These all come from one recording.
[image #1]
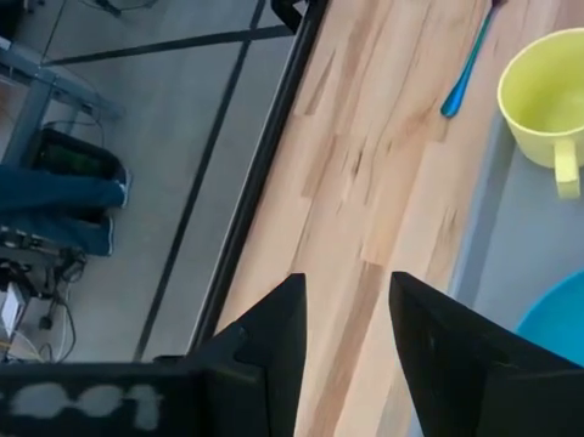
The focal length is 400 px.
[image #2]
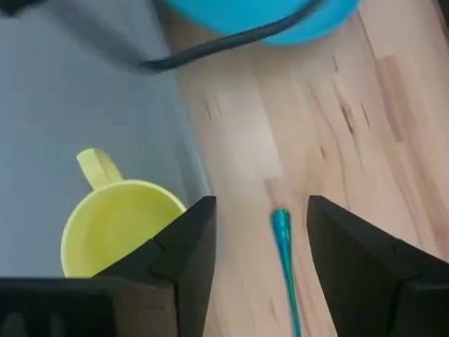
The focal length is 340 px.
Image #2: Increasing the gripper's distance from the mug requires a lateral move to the right.
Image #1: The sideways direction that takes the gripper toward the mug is right.
